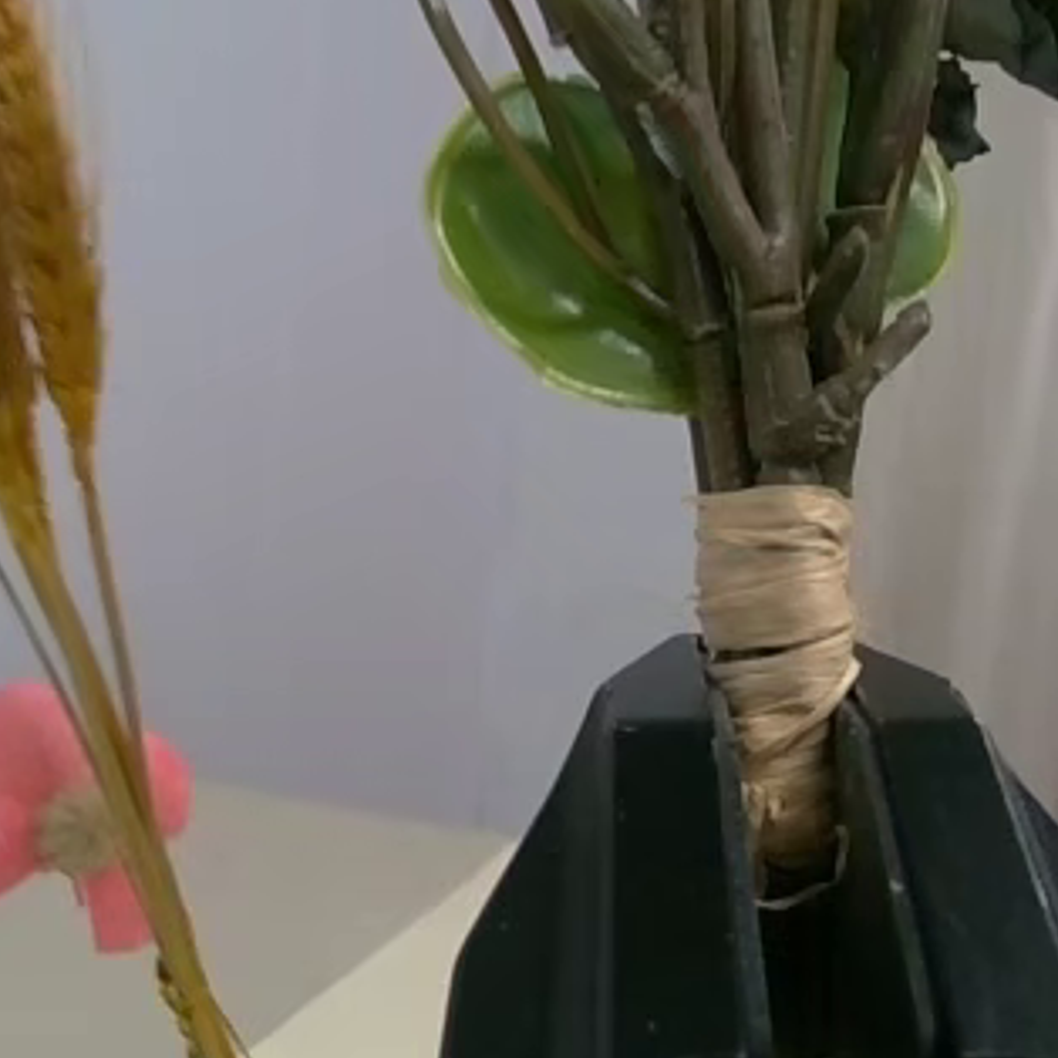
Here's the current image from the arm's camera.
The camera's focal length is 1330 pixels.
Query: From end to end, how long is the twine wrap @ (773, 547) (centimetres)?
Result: around 2.5 cm
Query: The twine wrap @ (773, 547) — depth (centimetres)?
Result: Around 8.7 cm.
